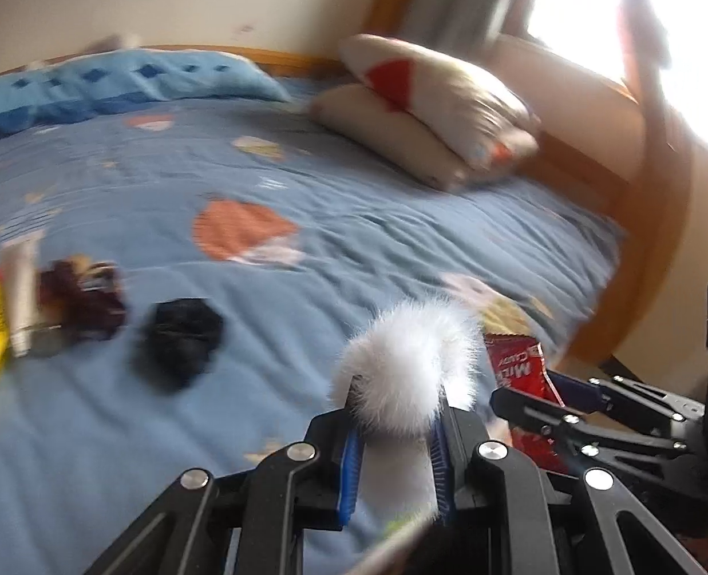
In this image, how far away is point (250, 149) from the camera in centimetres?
71.2

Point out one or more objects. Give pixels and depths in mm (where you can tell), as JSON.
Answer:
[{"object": "beige tube", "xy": [19, 293]}, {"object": "black scrunchie", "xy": [180, 343], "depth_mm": 240}, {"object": "wooden bed post", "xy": [651, 157]}, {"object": "blue bedspread", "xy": [222, 191], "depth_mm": 503}, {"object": "white fluffy pom-pom", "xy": [411, 368]}, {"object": "red wrapper", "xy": [519, 374], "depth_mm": 182}]

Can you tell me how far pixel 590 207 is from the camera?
0.906m

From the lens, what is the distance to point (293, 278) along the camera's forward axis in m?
0.376

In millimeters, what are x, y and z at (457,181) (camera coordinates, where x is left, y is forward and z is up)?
(-223, 731, 236)

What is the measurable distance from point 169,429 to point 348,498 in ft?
0.655

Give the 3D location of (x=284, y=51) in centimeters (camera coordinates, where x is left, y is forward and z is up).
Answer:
(31.6, 119.4, 96.7)

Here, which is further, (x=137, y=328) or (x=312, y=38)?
(x=312, y=38)

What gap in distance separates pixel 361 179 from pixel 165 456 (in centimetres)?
62.0

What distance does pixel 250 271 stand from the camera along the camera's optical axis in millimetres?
371

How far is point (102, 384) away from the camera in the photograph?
8.53 inches

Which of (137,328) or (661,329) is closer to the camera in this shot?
(137,328)

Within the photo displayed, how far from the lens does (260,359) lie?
287 millimetres

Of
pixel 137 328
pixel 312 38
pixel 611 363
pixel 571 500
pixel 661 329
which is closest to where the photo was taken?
pixel 571 500

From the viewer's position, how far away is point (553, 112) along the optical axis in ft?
3.099

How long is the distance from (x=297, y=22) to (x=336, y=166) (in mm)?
931

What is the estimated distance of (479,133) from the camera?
2.278ft

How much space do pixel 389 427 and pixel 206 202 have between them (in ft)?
1.538
